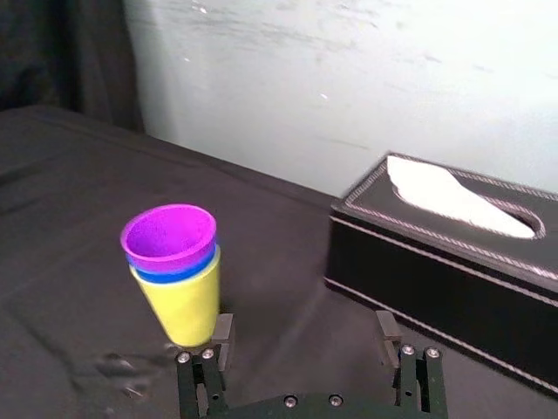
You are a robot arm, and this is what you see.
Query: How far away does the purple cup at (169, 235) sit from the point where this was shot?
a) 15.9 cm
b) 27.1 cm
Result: b)
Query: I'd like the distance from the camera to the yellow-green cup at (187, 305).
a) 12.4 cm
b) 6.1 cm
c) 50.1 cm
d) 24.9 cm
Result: d)
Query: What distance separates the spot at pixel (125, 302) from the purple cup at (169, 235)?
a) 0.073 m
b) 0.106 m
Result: b)
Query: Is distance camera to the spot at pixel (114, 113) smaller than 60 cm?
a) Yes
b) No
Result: b)
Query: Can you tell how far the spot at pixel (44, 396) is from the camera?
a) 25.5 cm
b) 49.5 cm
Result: a)
